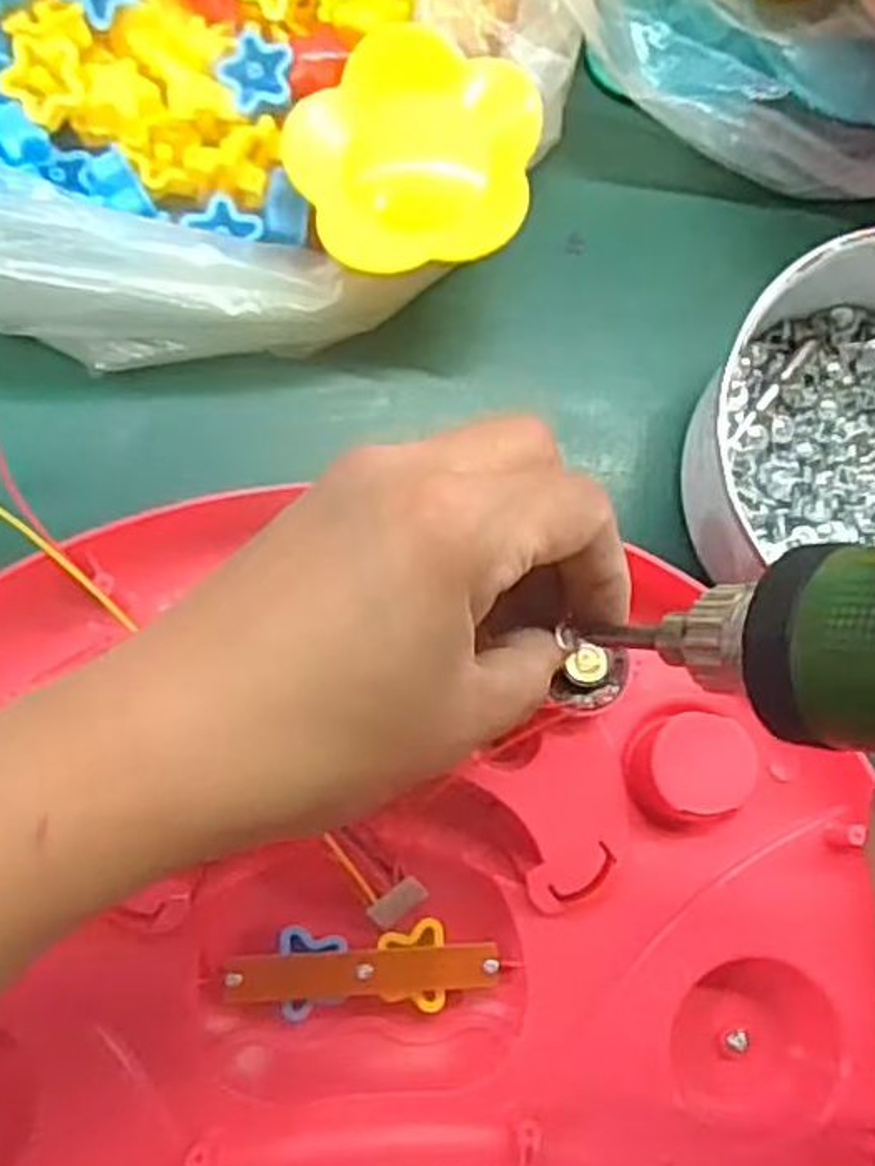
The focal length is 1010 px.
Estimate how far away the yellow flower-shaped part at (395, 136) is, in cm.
32.3
